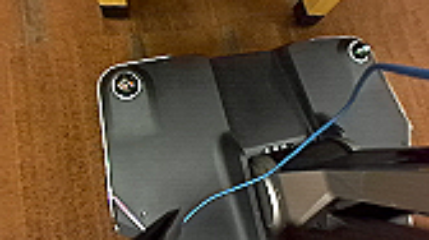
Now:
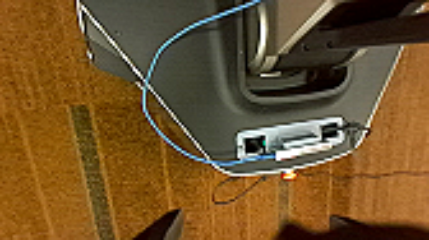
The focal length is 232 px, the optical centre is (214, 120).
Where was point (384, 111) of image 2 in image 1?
hidden
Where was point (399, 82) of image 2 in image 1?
hidden
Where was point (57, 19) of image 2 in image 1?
[87, 184]
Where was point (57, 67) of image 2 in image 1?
[83, 230]
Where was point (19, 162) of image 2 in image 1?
out of view
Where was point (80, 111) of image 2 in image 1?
out of view
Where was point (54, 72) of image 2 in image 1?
[80, 235]
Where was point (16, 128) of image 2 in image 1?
out of view
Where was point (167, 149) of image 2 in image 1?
out of view
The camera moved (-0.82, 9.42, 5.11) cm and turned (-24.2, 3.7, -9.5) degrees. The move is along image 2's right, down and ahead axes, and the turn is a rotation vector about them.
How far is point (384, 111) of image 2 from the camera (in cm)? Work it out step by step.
In image 1: hidden, so can't triangulate
Depth ≈ 92.3 cm
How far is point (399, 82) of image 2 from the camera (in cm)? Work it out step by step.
In image 1: hidden, so can't triangulate
Depth ≈ 91.5 cm
